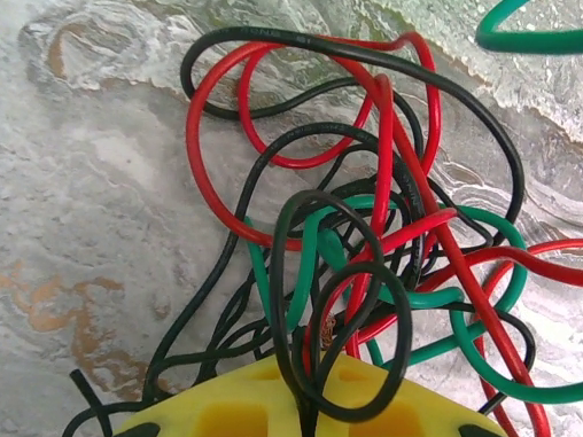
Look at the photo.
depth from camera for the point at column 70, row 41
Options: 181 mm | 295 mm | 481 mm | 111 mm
111 mm
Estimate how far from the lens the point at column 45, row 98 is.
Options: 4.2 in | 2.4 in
4.2 in
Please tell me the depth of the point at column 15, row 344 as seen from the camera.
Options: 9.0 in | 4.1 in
4.1 in
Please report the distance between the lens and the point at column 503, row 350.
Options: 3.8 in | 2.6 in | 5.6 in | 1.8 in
3.8 in
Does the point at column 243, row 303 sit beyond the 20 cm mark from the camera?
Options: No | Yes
No
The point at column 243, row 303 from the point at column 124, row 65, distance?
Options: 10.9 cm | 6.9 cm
6.9 cm
